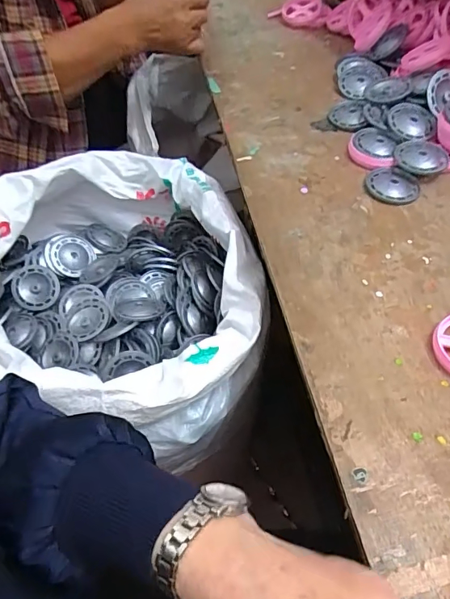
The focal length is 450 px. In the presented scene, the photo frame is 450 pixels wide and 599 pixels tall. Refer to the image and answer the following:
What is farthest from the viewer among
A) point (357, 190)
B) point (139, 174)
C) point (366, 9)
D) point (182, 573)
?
point (366, 9)

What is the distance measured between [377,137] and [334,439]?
371mm

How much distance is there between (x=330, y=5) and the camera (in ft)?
2.511

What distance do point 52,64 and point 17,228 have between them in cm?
21.0

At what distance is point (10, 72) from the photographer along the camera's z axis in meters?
0.583

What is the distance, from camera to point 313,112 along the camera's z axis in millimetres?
578

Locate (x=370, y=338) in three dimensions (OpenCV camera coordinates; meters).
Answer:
(0.120, 0.033, 0.360)

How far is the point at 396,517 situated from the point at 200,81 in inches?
36.15

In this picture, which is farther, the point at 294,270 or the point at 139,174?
the point at 139,174

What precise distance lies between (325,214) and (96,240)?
1.118 feet

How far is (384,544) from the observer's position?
0.846 ft

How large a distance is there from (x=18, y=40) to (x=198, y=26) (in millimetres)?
230

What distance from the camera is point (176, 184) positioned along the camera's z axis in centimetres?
61.5

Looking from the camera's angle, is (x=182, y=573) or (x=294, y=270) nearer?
(x=182, y=573)

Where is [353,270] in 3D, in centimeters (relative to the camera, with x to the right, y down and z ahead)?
(11.9, -2.6, 40.9)

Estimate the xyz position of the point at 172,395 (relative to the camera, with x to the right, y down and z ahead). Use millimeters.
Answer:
(-44, 85, 389)

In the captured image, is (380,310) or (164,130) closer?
(380,310)

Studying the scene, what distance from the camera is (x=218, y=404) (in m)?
0.447

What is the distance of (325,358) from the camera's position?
0.349 meters

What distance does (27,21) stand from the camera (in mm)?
629

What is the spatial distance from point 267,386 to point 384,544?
0.469 m

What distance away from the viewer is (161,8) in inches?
24.27

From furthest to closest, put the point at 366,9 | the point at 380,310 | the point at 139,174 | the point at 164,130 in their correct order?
the point at 164,130, the point at 366,9, the point at 139,174, the point at 380,310
